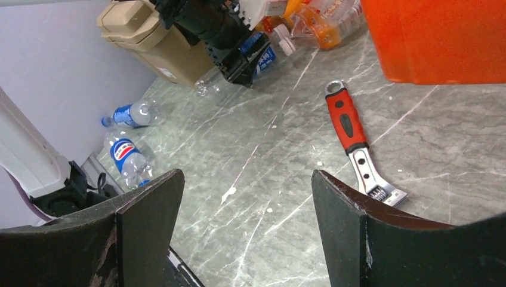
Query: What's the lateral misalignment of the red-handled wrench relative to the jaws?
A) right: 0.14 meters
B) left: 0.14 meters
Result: A) right: 0.14 meters
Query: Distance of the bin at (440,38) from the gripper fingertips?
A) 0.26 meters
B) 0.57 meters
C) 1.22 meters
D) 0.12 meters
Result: A) 0.26 meters
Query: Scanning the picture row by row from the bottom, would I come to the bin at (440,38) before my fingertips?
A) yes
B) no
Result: B) no
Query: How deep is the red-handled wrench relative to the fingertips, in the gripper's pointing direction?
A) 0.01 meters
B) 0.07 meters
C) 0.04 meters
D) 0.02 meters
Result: B) 0.07 meters
